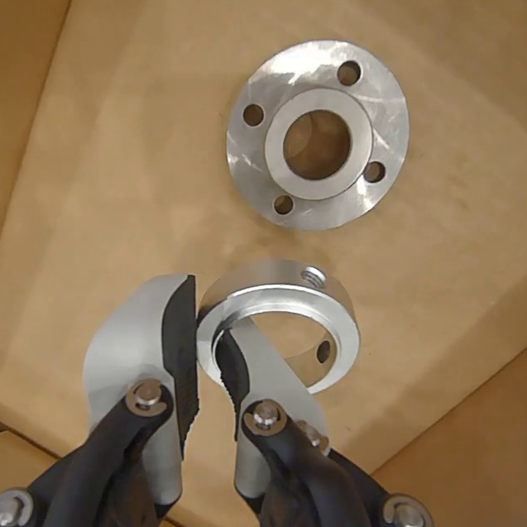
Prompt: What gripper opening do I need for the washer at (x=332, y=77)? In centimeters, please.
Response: 5.5 cm.

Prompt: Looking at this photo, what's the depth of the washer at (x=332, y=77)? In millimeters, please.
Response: 113 mm.

